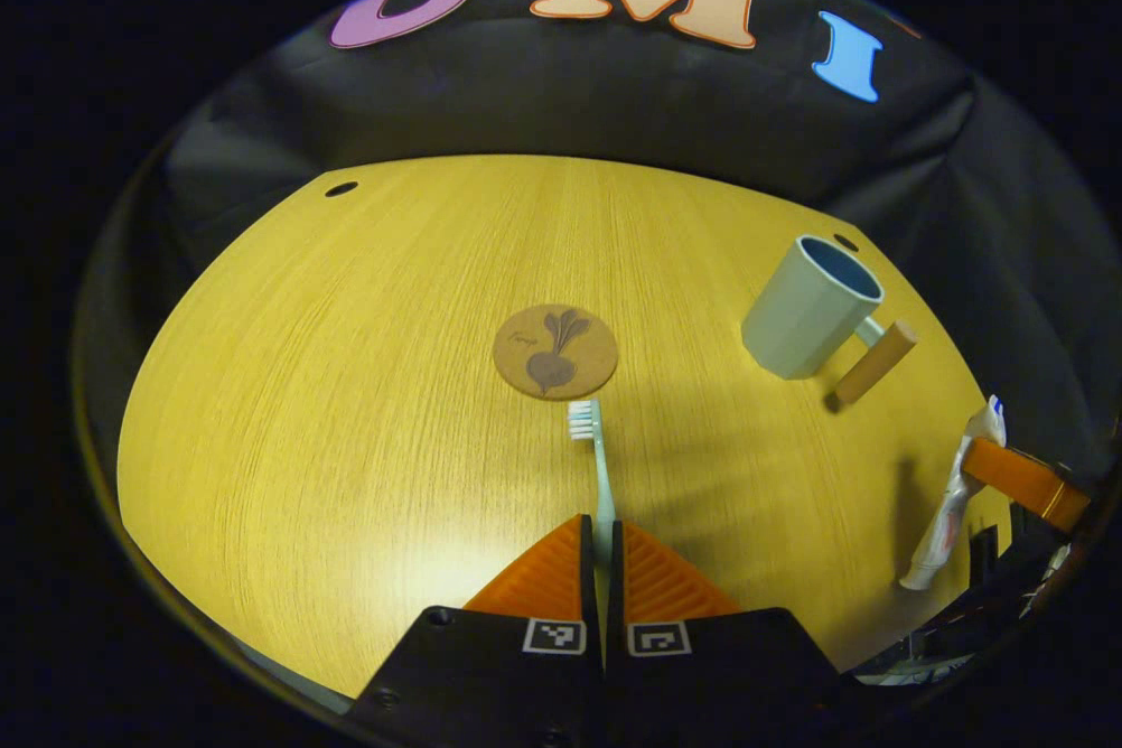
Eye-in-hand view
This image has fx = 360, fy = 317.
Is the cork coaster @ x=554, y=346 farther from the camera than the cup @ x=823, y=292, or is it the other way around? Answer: cork coaster
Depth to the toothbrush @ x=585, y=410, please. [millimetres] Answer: 180
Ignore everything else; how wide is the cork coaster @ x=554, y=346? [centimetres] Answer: 8.4
